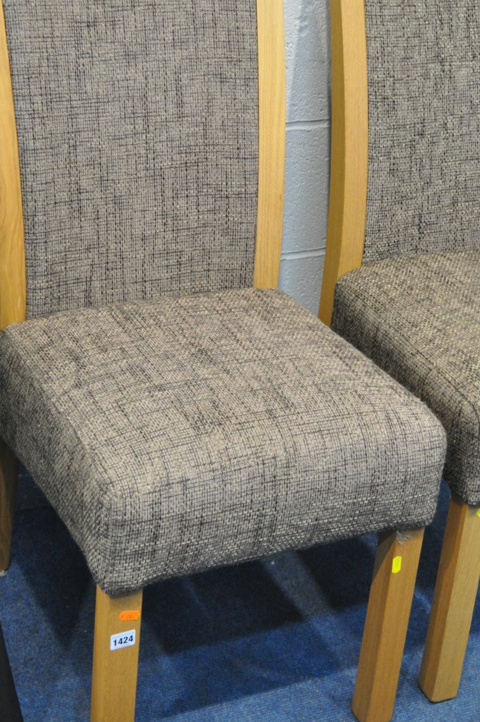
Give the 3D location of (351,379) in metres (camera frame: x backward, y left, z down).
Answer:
(-1.23, -0.13, 0.02)

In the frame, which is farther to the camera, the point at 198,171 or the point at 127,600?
the point at 198,171

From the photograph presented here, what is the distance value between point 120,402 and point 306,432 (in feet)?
0.65

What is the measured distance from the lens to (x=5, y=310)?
132 centimetres

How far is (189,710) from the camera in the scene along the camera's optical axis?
136 centimetres

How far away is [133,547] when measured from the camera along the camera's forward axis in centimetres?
107

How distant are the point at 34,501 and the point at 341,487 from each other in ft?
2.22

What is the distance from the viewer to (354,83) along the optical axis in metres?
1.42

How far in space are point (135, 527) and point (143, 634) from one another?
1.51 feet

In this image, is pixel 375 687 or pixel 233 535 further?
pixel 375 687

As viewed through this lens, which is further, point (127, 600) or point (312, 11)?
point (312, 11)

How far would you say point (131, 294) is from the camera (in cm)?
139

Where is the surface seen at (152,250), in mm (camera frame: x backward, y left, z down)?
(-1376, 110, -139)

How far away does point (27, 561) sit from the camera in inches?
62.5

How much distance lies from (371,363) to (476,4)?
539 mm

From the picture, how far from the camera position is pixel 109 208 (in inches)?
52.5

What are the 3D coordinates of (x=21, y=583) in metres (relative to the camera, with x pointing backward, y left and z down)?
(-1.55, 0.30, 0.31)

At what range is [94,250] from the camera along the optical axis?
1.34 metres

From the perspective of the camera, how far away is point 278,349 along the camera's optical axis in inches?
50.1

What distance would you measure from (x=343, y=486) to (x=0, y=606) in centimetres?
60

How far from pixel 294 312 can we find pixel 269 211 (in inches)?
5.9
